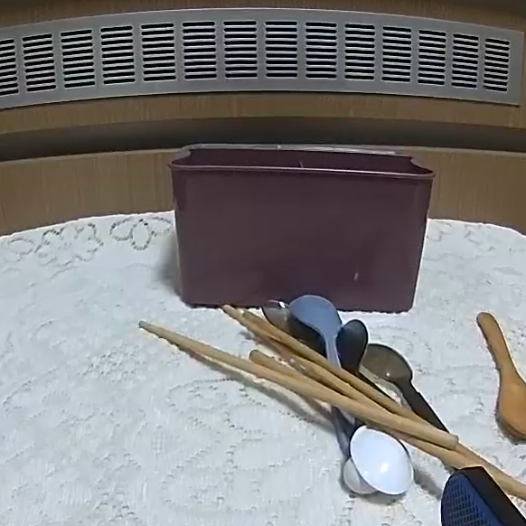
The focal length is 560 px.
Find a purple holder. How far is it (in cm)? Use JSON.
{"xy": [270, 223], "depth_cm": 38.0}
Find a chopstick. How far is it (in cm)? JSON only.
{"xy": [451, 451], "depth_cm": 24.5}
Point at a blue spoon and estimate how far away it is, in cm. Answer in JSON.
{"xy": [315, 313], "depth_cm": 36.1}
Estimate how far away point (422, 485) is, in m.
0.25
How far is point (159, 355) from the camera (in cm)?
36.0
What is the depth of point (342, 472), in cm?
26.2
